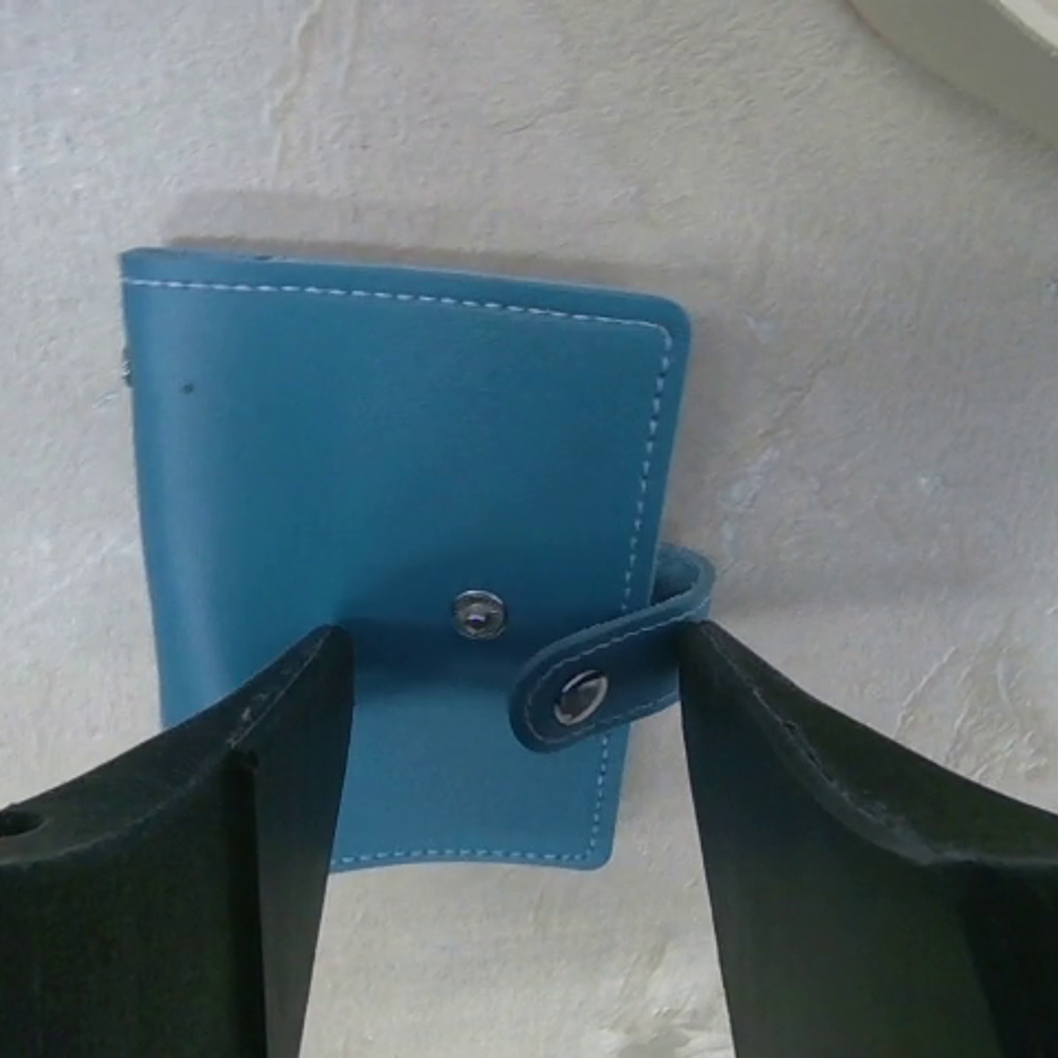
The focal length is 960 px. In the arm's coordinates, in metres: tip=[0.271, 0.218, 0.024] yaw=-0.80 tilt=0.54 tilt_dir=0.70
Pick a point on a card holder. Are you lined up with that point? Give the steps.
Card holder: at (389, 508)
Spot straight below the gripper: (514, 642)
Error right in the picture ≈ -0.018 m
Error up in the picture ≈ 0.022 m
Picture right, in the arm's axes = (cos(yaw), sin(yaw)) = (cos(-0.80), sin(-0.80)) = (0.697, -0.717)
Picture up, in the arm's axes = (-sin(yaw), cos(yaw)) = (0.717, 0.697)
Move = error right * picture right + error up * picture up = -0.018 * (0.697, -0.717) + 0.022 * (0.717, 0.697) = (0.003, 0.028) m
Target = tip + move = (0.271, 0.218) + (0.003, 0.028) = (0.274, 0.246) m
Distance to move = sqrt(0.003^2 + 0.028^2) = 0.028 m
Lined up (within 0.02 m)? 0.028 >= 0.02, so no
